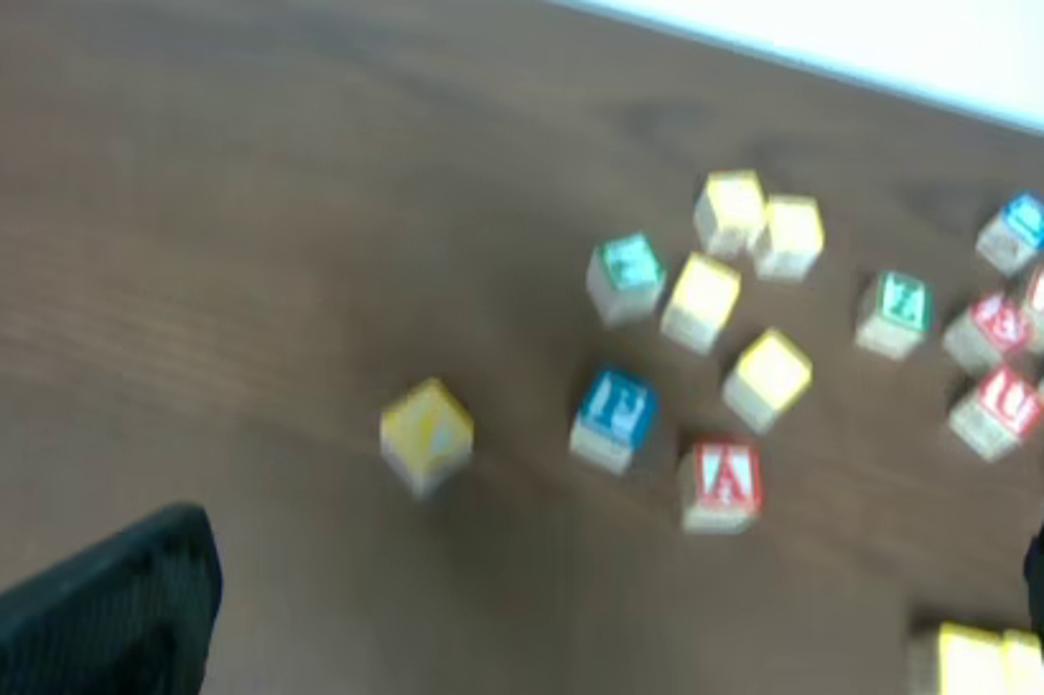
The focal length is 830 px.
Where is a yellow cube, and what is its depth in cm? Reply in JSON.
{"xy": [426, 428], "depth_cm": 36.0}
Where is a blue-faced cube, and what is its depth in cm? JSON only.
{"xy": [620, 403], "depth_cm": 38.5}
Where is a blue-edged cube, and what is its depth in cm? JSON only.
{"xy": [1022, 232], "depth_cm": 50.3}
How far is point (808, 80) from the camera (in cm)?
58.6
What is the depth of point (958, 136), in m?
0.587
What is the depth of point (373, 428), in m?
0.386
